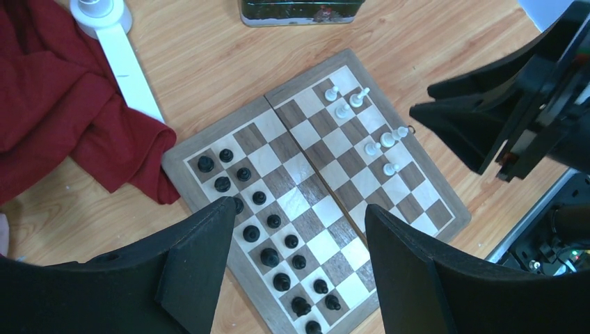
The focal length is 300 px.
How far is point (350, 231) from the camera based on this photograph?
36.2cm

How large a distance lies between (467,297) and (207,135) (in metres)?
0.33

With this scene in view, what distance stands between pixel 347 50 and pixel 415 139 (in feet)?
0.50

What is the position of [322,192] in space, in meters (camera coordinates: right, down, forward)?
(0.027, 0.027, 0.363)

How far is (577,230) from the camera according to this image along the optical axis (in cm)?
41.1

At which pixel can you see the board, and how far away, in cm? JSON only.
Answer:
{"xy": [299, 167], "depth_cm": 36.2}

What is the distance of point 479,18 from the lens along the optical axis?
50.5 cm

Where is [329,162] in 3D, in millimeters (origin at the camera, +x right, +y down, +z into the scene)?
(36, -9, 371)

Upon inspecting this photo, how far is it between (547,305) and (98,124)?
1.266 feet

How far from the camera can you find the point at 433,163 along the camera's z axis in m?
0.41

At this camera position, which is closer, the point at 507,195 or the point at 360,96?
the point at 360,96

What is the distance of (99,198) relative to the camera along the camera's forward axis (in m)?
0.34

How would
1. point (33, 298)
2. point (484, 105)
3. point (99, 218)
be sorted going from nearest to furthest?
point (33, 298)
point (484, 105)
point (99, 218)

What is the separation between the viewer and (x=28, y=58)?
0.30 m

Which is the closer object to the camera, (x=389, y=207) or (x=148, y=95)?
(x=148, y=95)

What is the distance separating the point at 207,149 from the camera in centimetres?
34.4

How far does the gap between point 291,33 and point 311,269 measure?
12.58 inches

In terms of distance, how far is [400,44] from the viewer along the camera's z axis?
460 mm
